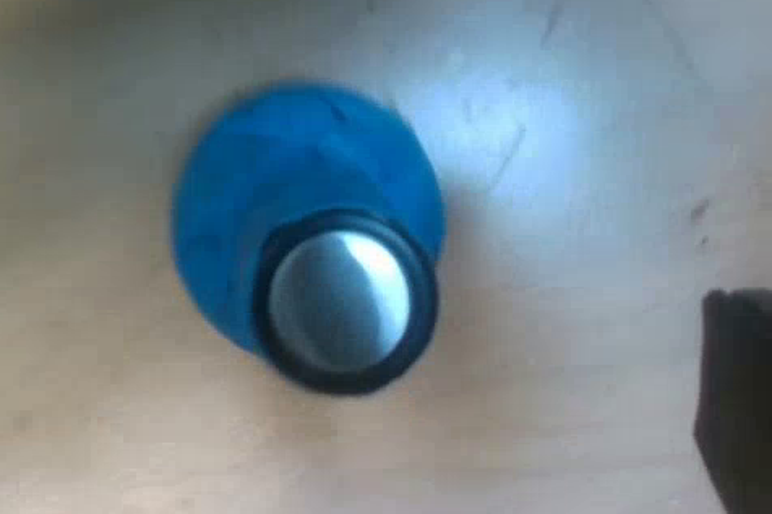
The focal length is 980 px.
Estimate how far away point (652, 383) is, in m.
0.19
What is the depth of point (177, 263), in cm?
17.5
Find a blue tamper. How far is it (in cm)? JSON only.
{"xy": [308, 211], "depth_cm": 12.1}
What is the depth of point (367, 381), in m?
0.12
